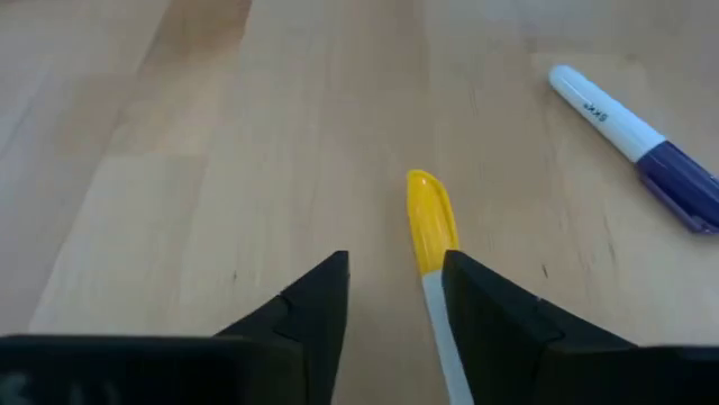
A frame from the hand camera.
1. What's the distance from the claw tips to the purple-capped marker seen at (640, 146) in millimeters? Tell me briefly.
104 millimeters.
2. To get the tool pointing straight at the yellow cap seen at (430, 219), which way do I go and by how much in millimeters? Answer in a sentence.
Translate 12 millimeters to the right and 10 millimeters up.
3. Question for the scene: gripper goes 40 millimeters ahead in its facing direction — is the yellow cap seen at (430, 219) still beyond it? True or false?
False.
